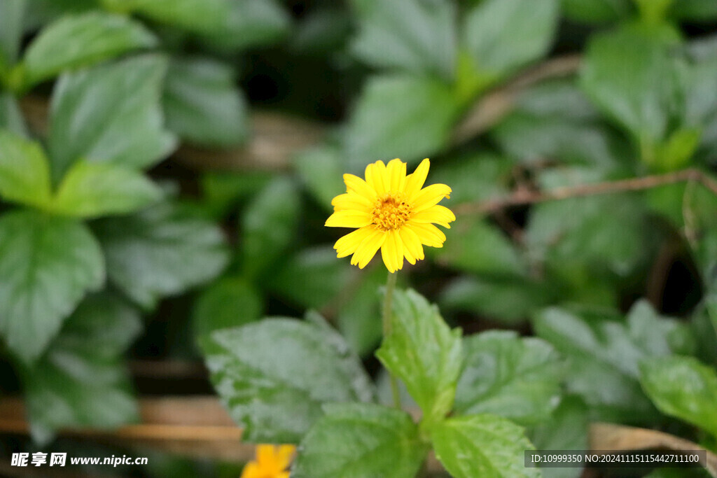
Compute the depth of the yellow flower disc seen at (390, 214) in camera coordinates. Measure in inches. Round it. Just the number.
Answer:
7
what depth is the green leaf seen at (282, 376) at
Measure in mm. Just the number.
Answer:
214
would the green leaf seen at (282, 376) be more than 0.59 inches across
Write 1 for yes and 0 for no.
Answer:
1
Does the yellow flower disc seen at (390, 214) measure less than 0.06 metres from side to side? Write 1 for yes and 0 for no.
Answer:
1
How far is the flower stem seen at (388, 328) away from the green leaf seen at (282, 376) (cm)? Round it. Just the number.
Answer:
3
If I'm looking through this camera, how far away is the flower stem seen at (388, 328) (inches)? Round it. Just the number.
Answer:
8
